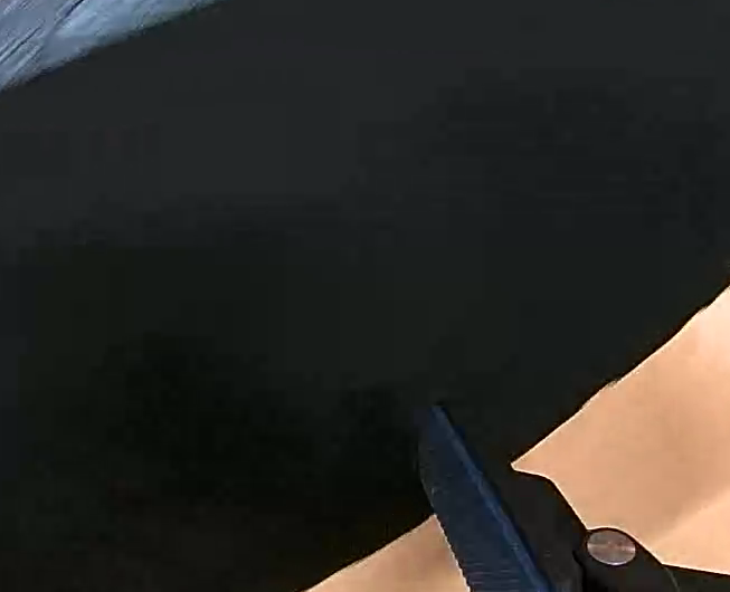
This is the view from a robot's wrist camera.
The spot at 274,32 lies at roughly 14.6 centimeters from the camera.
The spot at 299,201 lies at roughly 15.3 centimeters from the camera.
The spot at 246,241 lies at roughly 15.0 centimeters from the camera.
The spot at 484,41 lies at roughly 16.7 centimeters from the camera.
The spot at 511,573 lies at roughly 8.3 centimeters from the camera.
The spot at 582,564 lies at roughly 8.1 centimeters from the camera.
